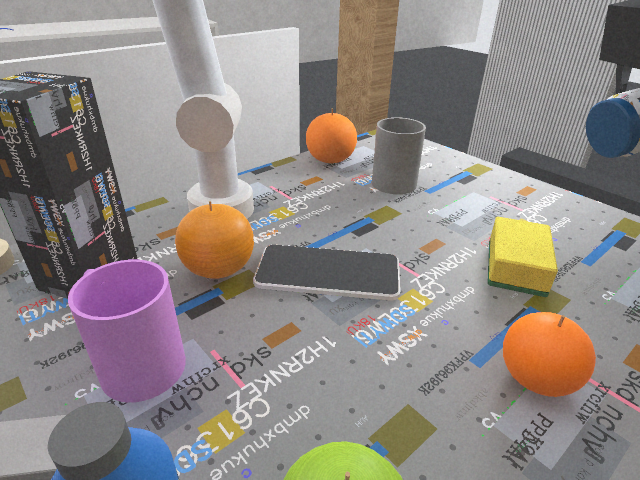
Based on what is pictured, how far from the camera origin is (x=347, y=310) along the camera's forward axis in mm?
450

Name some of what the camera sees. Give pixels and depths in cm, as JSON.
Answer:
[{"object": "mug", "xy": [134, 339], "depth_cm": 32.3}, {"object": "phone", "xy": [329, 272], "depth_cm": 48.8}]

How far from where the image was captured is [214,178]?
551 millimetres

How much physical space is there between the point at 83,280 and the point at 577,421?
1.310 ft

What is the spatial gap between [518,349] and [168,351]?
0.277 m

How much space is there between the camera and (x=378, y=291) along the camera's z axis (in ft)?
1.518

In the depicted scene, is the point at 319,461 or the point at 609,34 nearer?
the point at 319,461

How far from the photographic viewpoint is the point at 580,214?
2.032ft

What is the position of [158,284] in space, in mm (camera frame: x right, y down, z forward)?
(-133, 37, 369)

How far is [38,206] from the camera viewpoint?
0.394m

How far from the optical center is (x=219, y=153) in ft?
1.754

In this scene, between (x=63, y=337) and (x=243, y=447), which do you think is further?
(x=63, y=337)

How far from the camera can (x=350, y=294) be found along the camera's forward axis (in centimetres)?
46.3

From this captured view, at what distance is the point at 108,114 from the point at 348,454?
0.794 metres

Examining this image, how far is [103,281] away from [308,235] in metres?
0.262

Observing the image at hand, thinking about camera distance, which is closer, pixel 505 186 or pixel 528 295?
pixel 528 295

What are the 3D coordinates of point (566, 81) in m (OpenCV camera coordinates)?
(0.864, -0.555, 1.564)

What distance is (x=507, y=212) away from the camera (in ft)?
2.036
